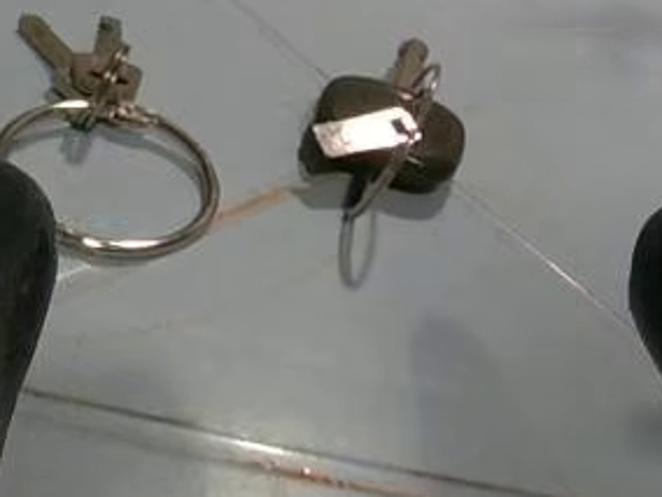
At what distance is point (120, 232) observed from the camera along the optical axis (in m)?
0.170

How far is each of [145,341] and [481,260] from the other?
0.245 feet

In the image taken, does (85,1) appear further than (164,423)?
Yes

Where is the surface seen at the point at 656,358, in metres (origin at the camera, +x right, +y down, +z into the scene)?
(0.035, 0.012, 0.106)

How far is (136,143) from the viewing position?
193 millimetres

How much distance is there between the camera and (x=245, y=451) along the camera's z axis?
0.141 metres

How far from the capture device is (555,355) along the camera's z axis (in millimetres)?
177

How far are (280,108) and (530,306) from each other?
7.4 centimetres

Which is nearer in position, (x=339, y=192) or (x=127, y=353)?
(x=127, y=353)

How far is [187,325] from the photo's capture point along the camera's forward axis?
0.157 m

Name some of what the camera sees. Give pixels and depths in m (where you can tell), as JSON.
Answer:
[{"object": "ring", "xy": [106, 164]}, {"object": "black-headed key", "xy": [381, 134], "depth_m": 0.200}]

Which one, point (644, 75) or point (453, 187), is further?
point (644, 75)

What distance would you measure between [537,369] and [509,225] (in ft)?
0.144

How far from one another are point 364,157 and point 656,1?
21.7 cm

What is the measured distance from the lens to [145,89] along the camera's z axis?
21.0cm

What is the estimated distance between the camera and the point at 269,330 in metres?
0.161

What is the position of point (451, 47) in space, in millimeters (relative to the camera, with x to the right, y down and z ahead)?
(35, -59, 273)

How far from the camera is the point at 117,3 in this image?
0.240 m
